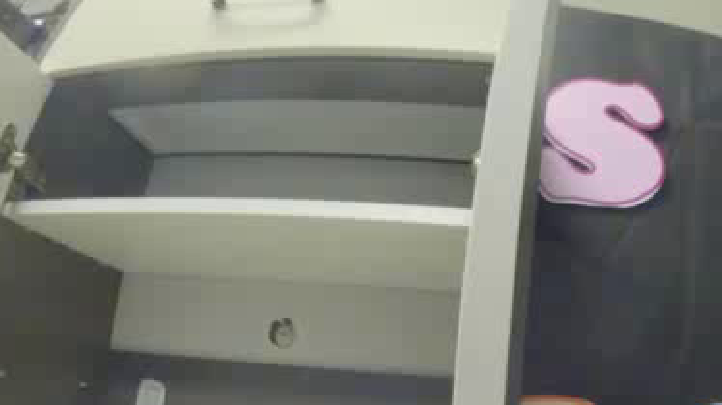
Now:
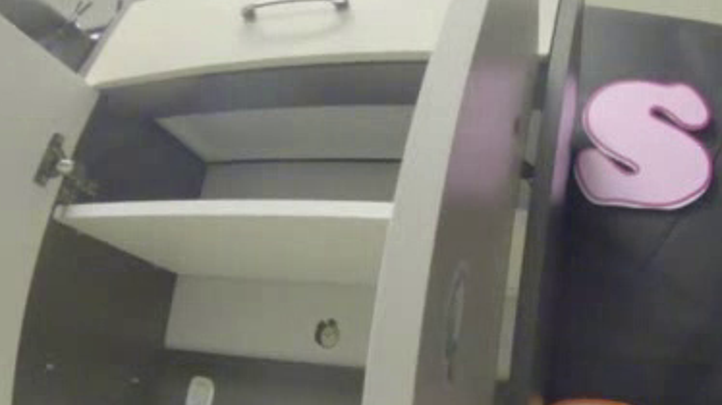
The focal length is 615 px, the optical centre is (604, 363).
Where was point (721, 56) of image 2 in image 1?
[674, 57]
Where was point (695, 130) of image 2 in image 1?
[649, 129]
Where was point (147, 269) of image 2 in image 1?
[94, 267]
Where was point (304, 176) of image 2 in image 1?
[256, 170]
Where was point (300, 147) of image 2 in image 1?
[254, 140]
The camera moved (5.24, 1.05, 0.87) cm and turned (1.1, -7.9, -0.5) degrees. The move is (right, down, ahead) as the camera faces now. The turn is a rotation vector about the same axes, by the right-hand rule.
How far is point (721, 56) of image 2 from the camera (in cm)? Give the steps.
Match in image 1: (674, 57)
Lens distortion: too large to triangulate
Estimated depth ≈ 88.4 cm
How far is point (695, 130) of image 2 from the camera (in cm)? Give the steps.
Match in image 1: (649, 129)
Lens distortion: too large to triangulate
Estimated depth ≈ 84.4 cm
